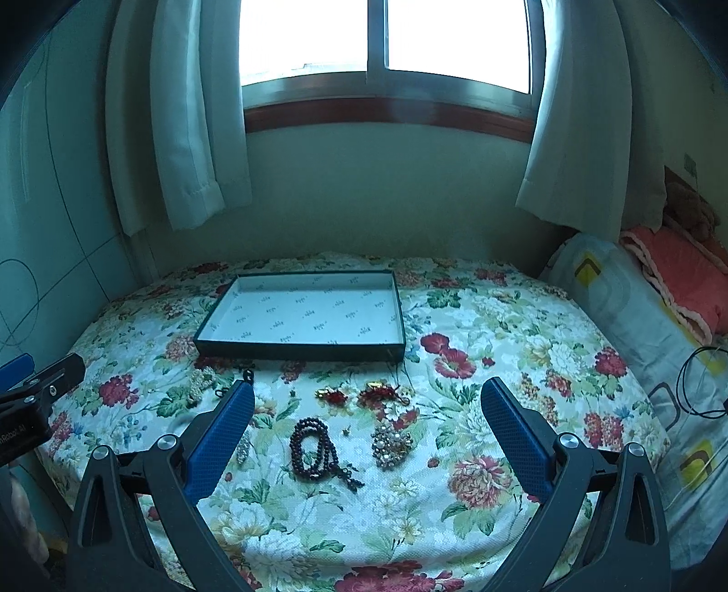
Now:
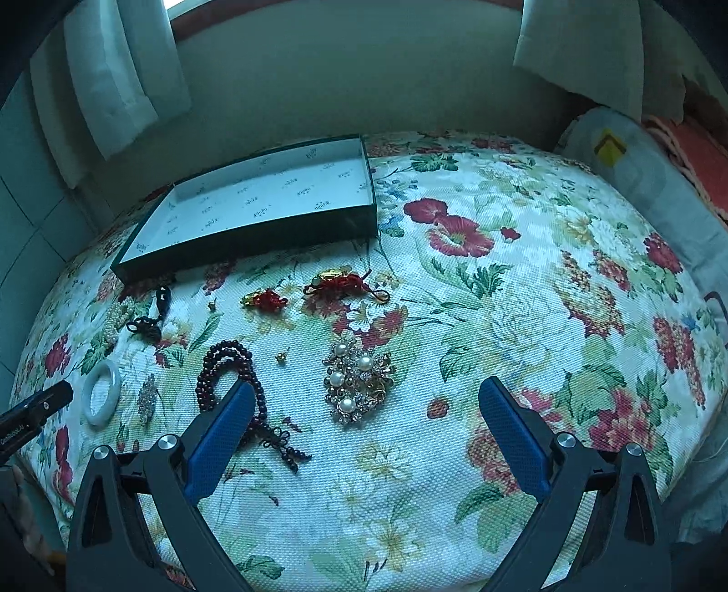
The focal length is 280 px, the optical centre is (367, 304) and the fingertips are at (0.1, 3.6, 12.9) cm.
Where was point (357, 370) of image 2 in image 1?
[392, 440]
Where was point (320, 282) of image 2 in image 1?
[369, 389]
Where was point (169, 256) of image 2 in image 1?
[253, 348]
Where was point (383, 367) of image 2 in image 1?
[406, 439]
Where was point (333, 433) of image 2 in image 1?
[377, 472]
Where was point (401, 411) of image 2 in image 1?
[414, 463]
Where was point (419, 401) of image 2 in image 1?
[424, 458]
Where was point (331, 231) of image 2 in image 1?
[375, 355]
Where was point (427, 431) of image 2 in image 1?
[427, 473]
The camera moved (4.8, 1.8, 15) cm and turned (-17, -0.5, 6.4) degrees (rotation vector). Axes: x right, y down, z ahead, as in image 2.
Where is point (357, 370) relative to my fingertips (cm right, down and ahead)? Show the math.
Match in image 1: (392, 440)
Lens distortion: too large to triangulate
Depth by eye ≈ 16.4 cm
Right of the camera = (x − centre x) × depth ÷ focal length = (357 − 367) × 16.4 ÷ 280 = -0.6 cm
Down from the camera = (y − centre y) × depth ÷ focal length = (370 − 304) × 16.4 ÷ 280 = 3.9 cm
Offset = (right, down, depth) − fingertips = (-0.6, 3.9, 16.4) − (0.1, 3.6, 12.9) = (-0.7, 0.3, 3.5) cm
Between the fingers? no
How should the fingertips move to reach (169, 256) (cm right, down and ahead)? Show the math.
Match in image 1: (253, 348)
Lens distortion: too large to triangulate
Depth by eye ≈ 23.8 cm
Right of the camera ≈ -20.8 cm
Down from the camera ≈ -5.1 cm
Offset = (right, down, depth) − fingertips = (-20.8, -5.1, 23.8) − (0.1, 3.6, 12.9) = (-20.9, -8.7, 10.9) cm
Between the fingers? no
